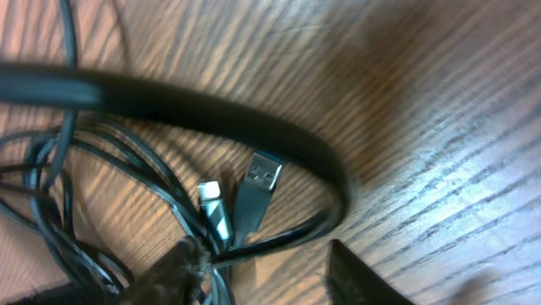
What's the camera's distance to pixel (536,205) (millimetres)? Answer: about 85 millimetres
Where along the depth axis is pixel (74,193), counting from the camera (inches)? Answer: about 6.4 inches
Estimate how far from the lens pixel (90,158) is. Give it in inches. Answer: about 5.6 inches
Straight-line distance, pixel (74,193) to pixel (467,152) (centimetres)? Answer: about 19.5 centimetres
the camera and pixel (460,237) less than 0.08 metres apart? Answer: nope
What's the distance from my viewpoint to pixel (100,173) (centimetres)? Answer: about 14.6 centimetres
